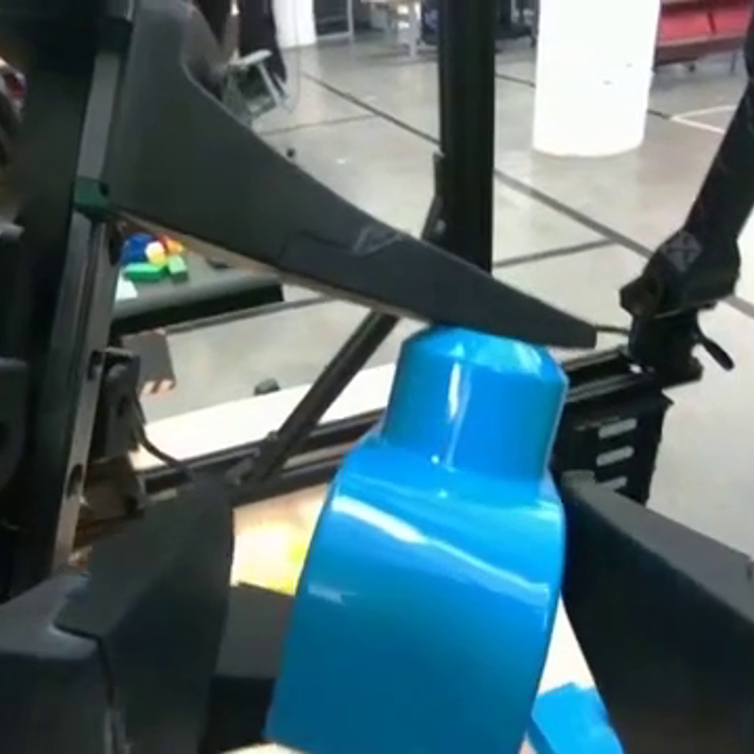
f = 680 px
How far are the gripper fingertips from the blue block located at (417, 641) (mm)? about 34mm
